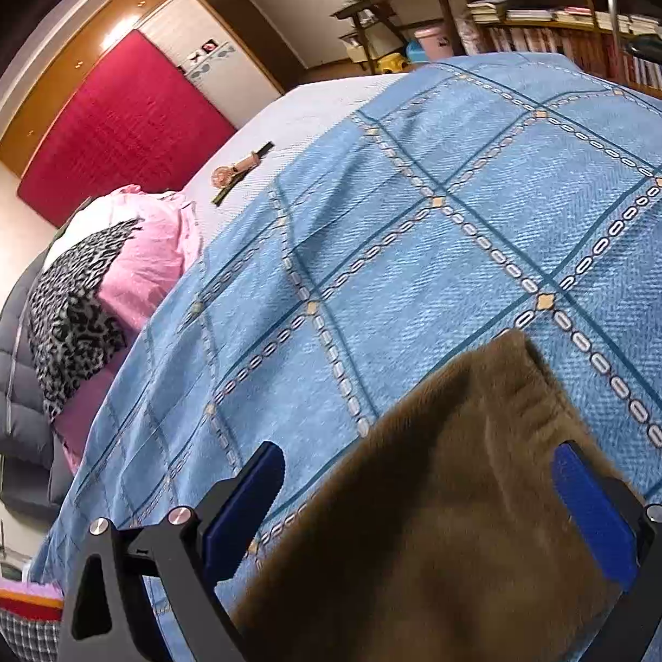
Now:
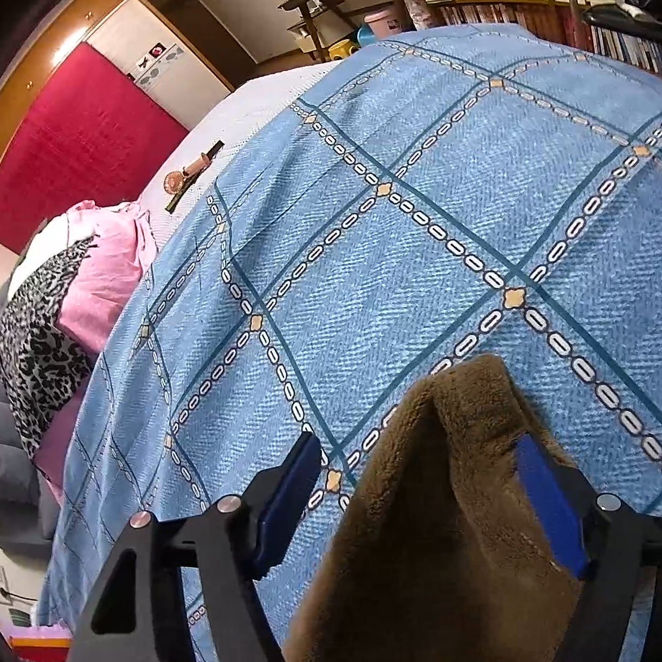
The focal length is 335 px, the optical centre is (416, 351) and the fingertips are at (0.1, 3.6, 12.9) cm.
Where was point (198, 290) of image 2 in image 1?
[255, 275]
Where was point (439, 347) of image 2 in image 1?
[479, 338]
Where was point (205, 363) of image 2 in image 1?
[258, 339]
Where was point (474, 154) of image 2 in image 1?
[519, 177]
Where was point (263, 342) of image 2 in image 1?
[318, 326]
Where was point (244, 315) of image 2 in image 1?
[301, 300]
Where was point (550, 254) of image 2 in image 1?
[577, 267]
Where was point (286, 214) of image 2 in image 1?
[347, 215]
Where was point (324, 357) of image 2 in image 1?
[375, 341]
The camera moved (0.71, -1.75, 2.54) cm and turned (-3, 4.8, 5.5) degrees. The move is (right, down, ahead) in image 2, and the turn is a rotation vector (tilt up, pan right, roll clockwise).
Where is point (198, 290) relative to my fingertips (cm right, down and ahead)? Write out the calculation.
In image 1: (255, 275)
Lens distortion: too large to triangulate
Depth ≈ 23.9 cm
Right of the camera ≈ -18.7 cm
Down from the camera ≈ -5.3 cm
Offset = (right, down, depth) - fingertips = (-18.7, -5.3, 23.9) - (0.1, 3.6, 12.9) = (-18.8, -8.9, 11.0) cm
Is that point where the fingertips would close? no
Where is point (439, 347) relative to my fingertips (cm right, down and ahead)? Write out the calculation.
In image 1: (479, 338)
Lens distortion: small
With the camera's turn undone = (479, 338) rotated by (3, -4.8, -5.5) degrees = (448, 316)
Disparity in y = 316 - 347 = -31 px
Pixels from centre = 316 - 351 = -35 px
Depth = (focal length * move down - pixels from centre * move ahead) / disparity = (335 * (-1.75) - (-35) * 2.54) / (-31) = (-586.25 - (-88.9)) / (-31) = -497.35 / (-31) = 16.0 cm
Right of the camera = (x - centre x) * depth / focal length = (439 - 416) * 16.0 / 335 = 1.1 cm
Down from the camera = (y - centre y) * depth / focal length = (347 - 351) * 16.0 / 335 = -0.2 cm
Offset = (right, down, depth) - fingertips = (1.1, -0.2, 16.0) - (0.1, 3.6, 12.9) = (1.0, -3.8, 3.1) cm
Is that point where the fingertips would close? no
